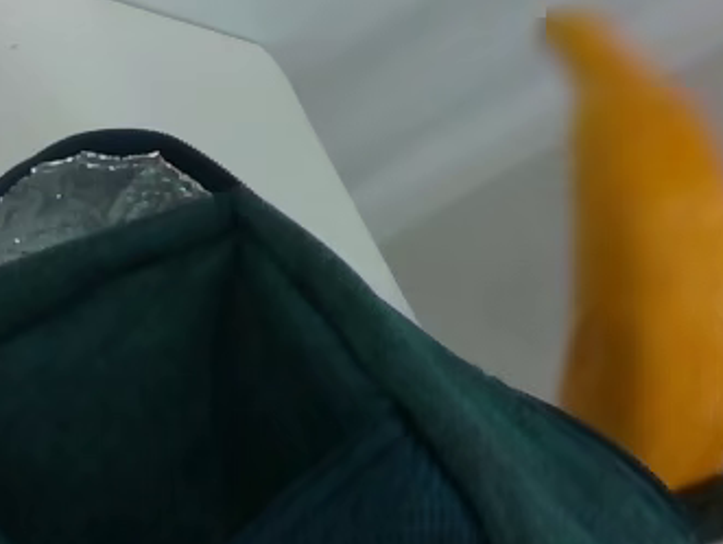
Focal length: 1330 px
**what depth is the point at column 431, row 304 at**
1.62 m.

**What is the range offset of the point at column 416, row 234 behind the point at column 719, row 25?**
0.22 m.

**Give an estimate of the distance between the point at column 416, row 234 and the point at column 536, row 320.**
0.17 m.

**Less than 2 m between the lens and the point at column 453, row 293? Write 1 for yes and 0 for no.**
1

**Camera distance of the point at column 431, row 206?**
1.57 m.

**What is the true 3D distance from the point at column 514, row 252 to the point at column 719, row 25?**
0.35 m.

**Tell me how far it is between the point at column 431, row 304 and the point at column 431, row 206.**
0.13 m.

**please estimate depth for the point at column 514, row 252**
1.58 m.

